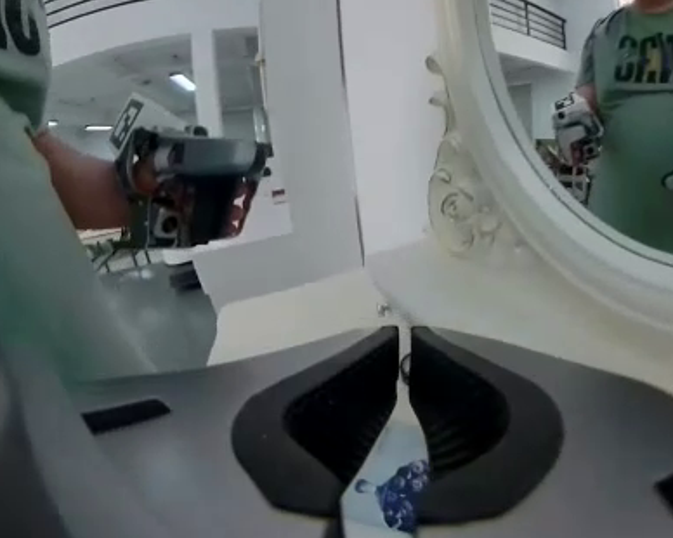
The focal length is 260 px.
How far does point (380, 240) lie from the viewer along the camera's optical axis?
2.721 feet

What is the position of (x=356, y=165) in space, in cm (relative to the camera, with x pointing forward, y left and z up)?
(86.5, -6.2, 35.8)

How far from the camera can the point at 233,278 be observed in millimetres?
957

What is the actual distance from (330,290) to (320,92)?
65.3 centimetres

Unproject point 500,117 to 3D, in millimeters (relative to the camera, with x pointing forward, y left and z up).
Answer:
(232, -190, 174)

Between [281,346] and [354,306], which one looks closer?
[281,346]

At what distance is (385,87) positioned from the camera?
1.655ft

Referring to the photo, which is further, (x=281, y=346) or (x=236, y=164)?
(x=281, y=346)

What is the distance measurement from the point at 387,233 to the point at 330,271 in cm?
35.1

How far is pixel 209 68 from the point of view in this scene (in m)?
2.216

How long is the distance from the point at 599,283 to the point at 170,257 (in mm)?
2545

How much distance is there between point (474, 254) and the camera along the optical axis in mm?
355

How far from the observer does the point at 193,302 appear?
88.92 inches

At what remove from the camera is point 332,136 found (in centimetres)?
82.7

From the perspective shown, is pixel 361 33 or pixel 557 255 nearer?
pixel 557 255

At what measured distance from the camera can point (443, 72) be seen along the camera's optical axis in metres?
0.268

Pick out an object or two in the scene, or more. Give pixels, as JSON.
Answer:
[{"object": "sachet", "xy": [396, 493]}]

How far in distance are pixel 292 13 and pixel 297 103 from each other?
1.040 feet
